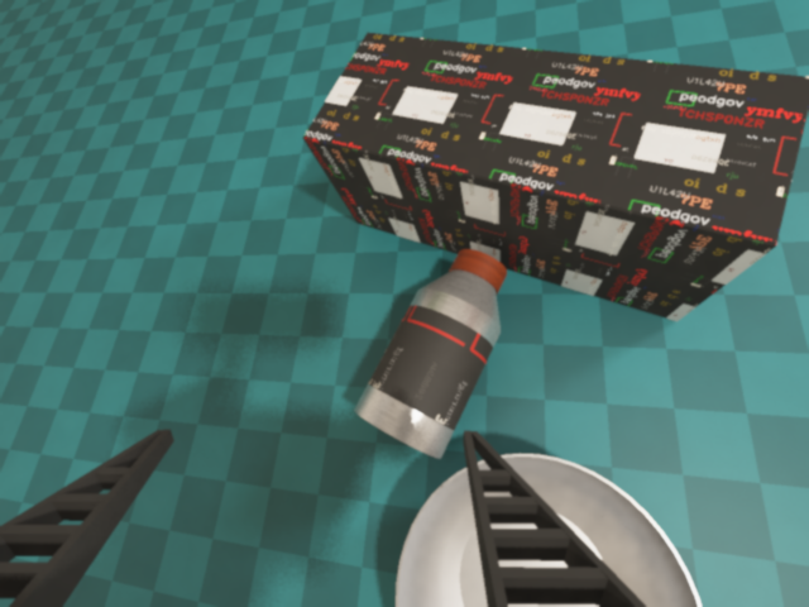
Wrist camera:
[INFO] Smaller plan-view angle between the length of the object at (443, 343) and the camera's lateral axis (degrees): 61
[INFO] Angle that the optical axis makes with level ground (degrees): 65
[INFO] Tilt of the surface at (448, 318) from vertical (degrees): 83
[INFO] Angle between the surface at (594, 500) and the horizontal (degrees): 46
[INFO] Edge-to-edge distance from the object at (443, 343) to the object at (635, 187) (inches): 0.4
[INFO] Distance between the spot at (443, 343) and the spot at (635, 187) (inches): 4.0
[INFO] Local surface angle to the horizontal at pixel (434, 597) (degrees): 39
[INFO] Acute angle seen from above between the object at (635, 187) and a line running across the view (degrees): 26
